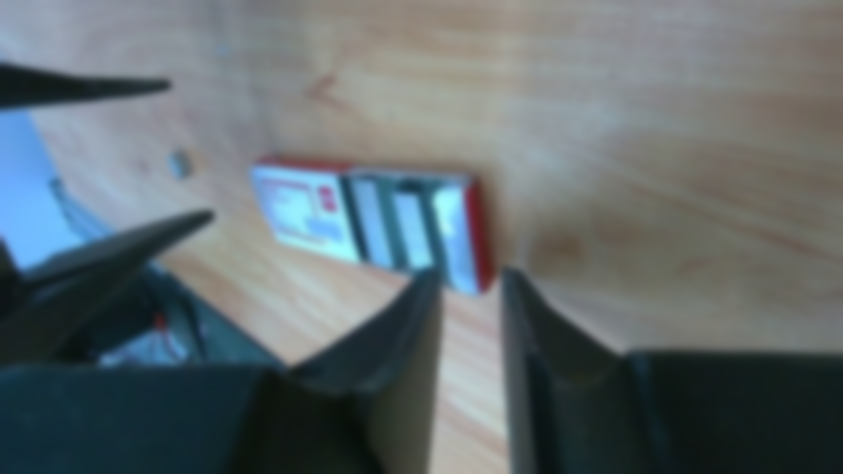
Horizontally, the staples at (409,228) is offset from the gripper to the left.
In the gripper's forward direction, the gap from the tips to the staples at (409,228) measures 2 cm.
